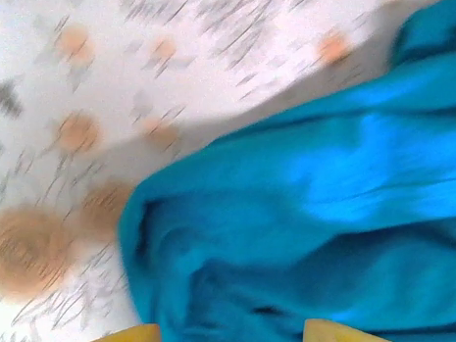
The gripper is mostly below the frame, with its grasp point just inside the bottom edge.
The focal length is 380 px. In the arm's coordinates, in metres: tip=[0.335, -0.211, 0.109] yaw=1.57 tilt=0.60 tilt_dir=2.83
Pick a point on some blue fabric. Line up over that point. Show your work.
Blue fabric: at (372, 208)
Where the gripper would land: (196, 300)
Offset right in the picture ≈ 0.081 m
Offset up in the picture ≈ 0.040 m
Picture right, in the arm's axes = (cos(yaw), sin(yaw)) = (cos(1.57), sin(1.57)) = (0.001, 1.000)
Picture up, in the arm's axes = (-sin(yaw), cos(yaw)) = (-1.000, 0.001)
Move = offset right × picture right + offset up × picture up = 0.081 × (0.001, 1.000) + 0.040 × (-1.000, 0.001) = (-0.040, 0.081) m
New position = tip + move = (0.335, -0.211) + (-0.040, 0.081) = (0.295, -0.130) m
Length of the move = √((-0.040)² + 0.081²) = 0.090 m
Lined up before moving (within 0.02 m)? 0.090 ≥ 0.02, so no
